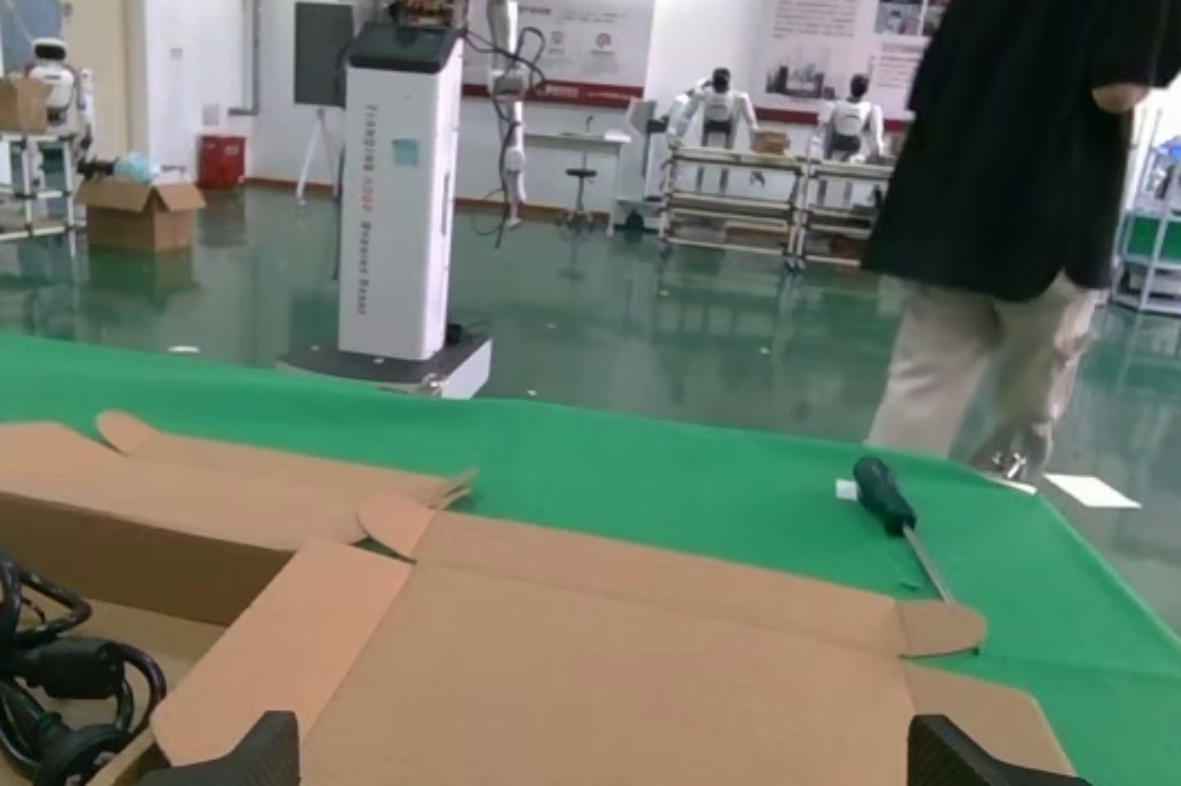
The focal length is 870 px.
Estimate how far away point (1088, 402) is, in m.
3.782
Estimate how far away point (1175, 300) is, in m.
5.391
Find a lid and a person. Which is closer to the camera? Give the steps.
Lid: pixel (644, 702), depth: about 38.5 cm
Person: pixel (1022, 169), depth: about 149.5 cm
Comparison: 38.5 < 149.5
Closer: lid
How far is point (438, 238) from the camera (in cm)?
254.7
